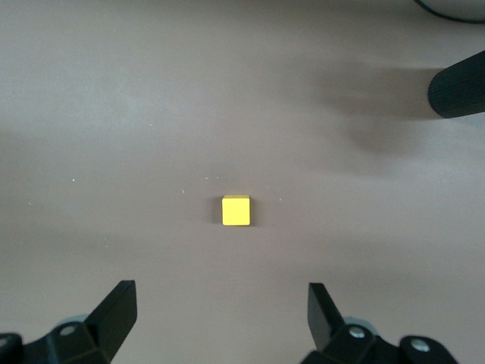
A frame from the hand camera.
The remaining forward travel before the fingers are even with the yellow block at x=236, y=211 is 37.2 centimeters.
